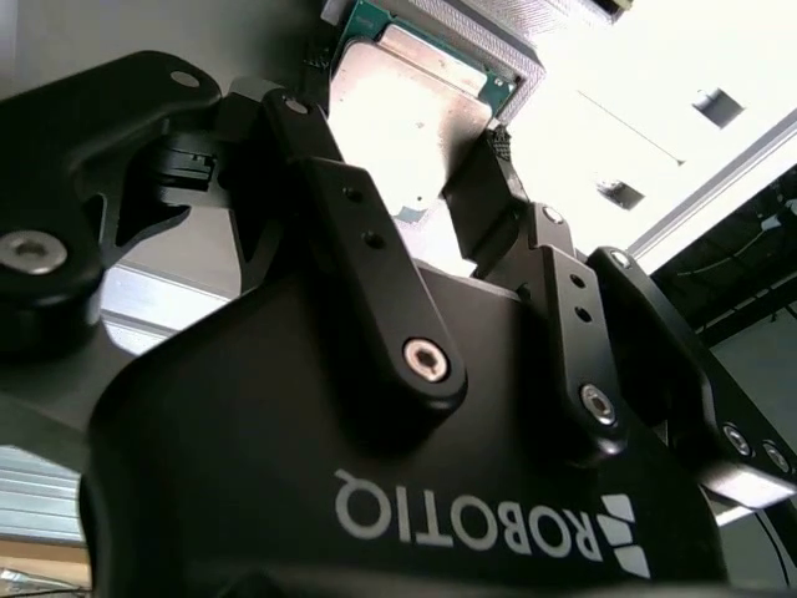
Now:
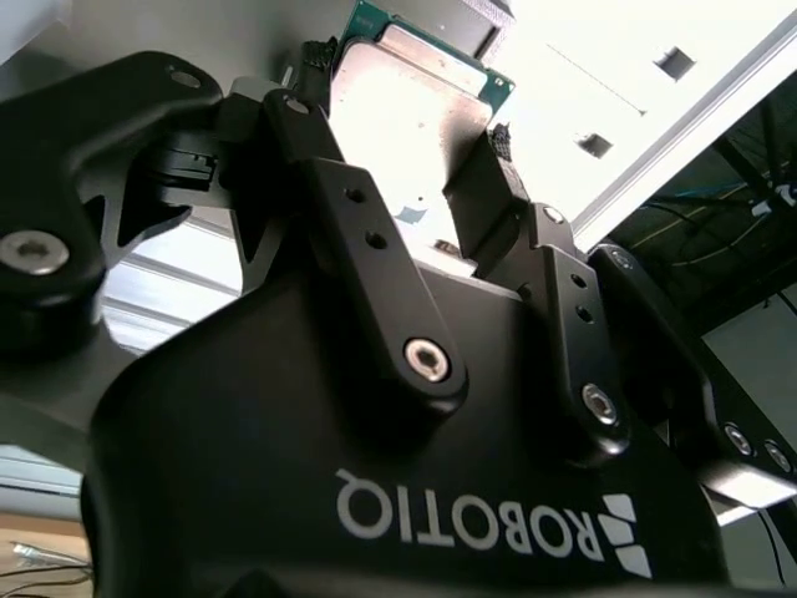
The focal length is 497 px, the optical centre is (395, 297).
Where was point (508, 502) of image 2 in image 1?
on the gripper
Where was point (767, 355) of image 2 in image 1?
[775, 370]
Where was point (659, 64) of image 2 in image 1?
[700, 107]
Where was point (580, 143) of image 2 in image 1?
[606, 192]
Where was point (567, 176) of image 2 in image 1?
[591, 228]
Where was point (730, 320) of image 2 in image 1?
[736, 333]
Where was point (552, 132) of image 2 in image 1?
[576, 182]
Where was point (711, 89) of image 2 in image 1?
[759, 137]
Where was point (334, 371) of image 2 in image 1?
on the gripper
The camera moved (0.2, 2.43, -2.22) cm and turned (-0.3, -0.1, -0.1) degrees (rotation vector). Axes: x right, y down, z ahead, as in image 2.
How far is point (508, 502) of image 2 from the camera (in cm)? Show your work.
Same point in image 1: it moves with the camera, so can't triangulate
Depth by eye ~ 6.9 cm
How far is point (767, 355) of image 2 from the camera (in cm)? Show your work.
Same point in image 1: (775, 370)
Lens distortion: small
With the camera's turn undone = (775, 370) rotated by (0.3, 0.1, 0.1) degrees = (776, 368)
Shift in y = 368 - 355 = 13 px
Pixels from centre = 368 - 297 = 71 px
Depth = (focal length * move down - pixels from centre * move ahead) / shift = (497 * 2.43 - 71 * (-2.22)) / 13 = (1207.71 - (-157.62)) / 13 = 1365.33 / 13 = 105.0 cm
